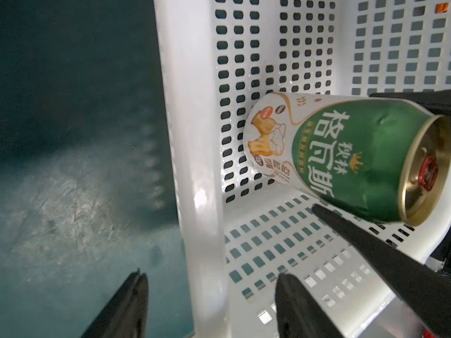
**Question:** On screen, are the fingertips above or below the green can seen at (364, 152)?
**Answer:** The fingertips appear below the green can seen at (364, 152) in the frame.

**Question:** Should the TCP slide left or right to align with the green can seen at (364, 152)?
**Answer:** Should be right.

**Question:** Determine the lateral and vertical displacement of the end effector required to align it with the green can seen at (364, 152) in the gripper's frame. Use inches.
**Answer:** It's 2.9 in right and 1.2 in up.

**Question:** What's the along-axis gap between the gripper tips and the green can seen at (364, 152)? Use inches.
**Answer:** 1.8 in from the fingertips.

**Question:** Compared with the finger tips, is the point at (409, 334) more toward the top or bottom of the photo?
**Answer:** The point at (409, 334) is nearer the bottom of the photo than the finger tips.

